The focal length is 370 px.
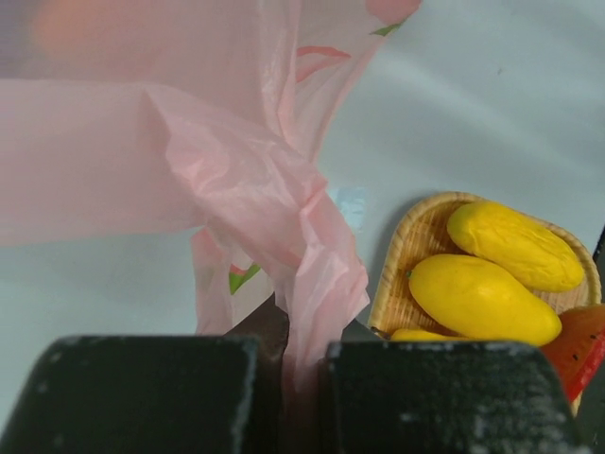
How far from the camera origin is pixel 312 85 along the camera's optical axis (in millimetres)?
310

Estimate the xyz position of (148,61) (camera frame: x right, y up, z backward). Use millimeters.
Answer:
(-123, 131, -286)

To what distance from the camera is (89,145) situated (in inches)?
10.44

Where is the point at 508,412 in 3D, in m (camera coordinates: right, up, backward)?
(0.017, -0.015, -0.031)

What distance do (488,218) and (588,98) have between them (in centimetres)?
21.0

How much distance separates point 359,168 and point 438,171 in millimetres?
73

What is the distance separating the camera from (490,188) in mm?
336

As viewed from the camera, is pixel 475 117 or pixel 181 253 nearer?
pixel 181 253

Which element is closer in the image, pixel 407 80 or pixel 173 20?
pixel 173 20

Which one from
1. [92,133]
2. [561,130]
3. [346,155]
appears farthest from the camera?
[561,130]

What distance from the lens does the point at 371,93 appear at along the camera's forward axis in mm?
323

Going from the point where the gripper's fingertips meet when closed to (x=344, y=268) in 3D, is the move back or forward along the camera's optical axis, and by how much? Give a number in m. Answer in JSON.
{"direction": "back", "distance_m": 0.055}

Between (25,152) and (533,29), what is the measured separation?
0.454 m

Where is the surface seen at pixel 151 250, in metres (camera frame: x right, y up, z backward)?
(-0.119, -0.016, -0.284)

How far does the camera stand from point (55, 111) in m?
0.267

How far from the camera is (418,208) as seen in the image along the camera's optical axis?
0.984 feet

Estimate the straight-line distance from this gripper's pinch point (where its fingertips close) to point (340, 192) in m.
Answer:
0.174

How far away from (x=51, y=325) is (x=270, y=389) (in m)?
0.290

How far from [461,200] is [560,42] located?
0.209 metres

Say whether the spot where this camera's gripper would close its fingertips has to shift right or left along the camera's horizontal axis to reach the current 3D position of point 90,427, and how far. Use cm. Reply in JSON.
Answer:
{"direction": "left", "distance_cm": 1.6}

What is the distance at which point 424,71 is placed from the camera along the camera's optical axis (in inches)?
13.11

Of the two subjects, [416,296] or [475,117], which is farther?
[475,117]

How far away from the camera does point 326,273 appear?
0.305 feet

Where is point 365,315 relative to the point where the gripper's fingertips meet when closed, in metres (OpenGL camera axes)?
(0.051, -0.053, -0.154)

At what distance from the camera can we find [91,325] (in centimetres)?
27.4

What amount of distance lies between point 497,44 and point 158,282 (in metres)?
0.372

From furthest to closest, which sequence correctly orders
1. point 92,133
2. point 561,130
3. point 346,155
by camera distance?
point 561,130 > point 346,155 > point 92,133
